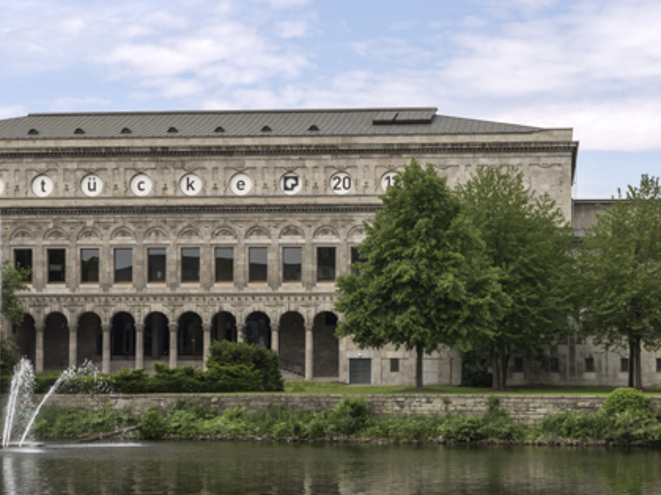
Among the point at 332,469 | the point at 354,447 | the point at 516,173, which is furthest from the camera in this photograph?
the point at 516,173

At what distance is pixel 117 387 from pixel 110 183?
27.8m

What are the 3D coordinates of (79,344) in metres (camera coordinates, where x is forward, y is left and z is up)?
(77.91, 15.69, -6.10)

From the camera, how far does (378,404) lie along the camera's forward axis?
4859cm

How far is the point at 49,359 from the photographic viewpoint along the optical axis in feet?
256

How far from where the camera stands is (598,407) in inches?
1834

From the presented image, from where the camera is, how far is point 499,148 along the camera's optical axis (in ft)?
249

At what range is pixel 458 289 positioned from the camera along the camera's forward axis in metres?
54.3

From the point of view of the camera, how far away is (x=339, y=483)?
1312 inches

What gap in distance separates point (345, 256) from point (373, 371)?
7007mm

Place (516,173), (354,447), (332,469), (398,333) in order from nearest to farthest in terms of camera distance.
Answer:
(332,469), (354,447), (398,333), (516,173)

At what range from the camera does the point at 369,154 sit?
7660cm

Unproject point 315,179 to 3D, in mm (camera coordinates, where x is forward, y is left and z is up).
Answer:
(76717, 919, 4135)

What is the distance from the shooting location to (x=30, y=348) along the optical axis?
77967 millimetres

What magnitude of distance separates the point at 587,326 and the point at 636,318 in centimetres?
232

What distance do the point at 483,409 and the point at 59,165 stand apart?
127ft

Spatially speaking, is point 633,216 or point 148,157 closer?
point 633,216

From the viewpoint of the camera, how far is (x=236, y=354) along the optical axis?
55905mm

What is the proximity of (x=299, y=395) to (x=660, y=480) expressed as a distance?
18131mm

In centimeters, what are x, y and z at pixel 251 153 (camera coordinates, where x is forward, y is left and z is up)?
(7674, 487, 578)

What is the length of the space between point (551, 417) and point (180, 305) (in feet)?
112

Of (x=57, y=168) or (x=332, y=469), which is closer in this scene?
(x=332, y=469)

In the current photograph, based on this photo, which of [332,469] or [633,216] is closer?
[332,469]
